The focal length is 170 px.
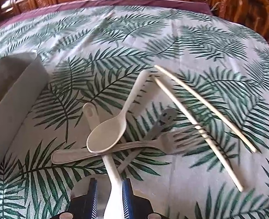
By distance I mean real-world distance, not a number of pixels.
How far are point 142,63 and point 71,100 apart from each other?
0.427 feet

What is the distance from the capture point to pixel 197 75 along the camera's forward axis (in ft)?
0.870

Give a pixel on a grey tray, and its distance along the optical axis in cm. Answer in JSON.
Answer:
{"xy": [12, 109], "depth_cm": 18.9}

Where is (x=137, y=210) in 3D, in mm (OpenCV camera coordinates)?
(3, 53, 81)

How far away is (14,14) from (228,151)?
1859mm

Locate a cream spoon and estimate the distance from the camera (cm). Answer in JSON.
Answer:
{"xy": [107, 135], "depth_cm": 18.1}

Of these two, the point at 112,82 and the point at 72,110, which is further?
the point at 112,82

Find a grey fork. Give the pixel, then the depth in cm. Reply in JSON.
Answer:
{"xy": [155, 143], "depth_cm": 18.9}

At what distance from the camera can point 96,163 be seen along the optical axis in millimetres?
175

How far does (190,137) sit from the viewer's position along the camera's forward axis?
19.4 centimetres

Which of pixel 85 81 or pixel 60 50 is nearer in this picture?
pixel 85 81

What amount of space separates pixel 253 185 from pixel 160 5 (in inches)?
36.71

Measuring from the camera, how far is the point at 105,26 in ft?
1.299

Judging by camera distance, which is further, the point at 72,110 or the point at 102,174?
the point at 72,110

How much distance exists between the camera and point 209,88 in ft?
0.799

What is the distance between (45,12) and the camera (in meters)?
0.975

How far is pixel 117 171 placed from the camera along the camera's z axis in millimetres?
164

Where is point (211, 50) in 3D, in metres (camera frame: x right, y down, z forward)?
(0.159, -0.126, 0.320)

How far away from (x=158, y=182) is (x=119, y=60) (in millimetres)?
210

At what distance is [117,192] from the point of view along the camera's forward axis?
0.140 m
